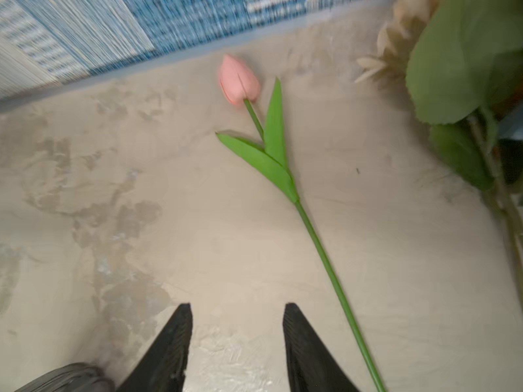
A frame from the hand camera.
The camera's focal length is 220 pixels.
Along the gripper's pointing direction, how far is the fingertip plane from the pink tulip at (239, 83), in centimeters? 17.1 centimeters
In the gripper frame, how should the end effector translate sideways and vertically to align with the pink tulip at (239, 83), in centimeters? right 0.5 centimeters, up 8.0 centimeters
